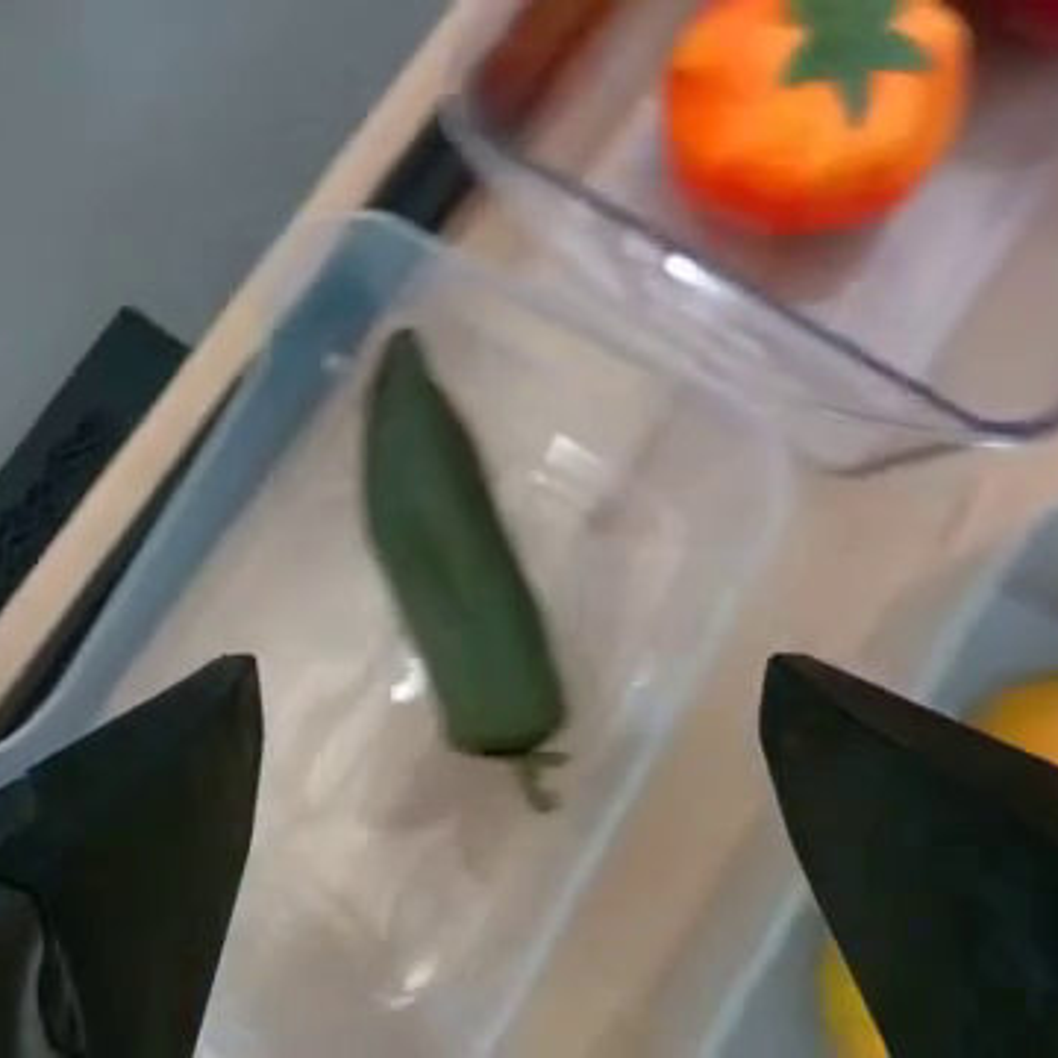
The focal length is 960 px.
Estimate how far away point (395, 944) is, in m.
0.28
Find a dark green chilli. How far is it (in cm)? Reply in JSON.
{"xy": [459, 589], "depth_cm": 26.4}
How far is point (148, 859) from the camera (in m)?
0.07
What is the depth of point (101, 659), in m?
0.30
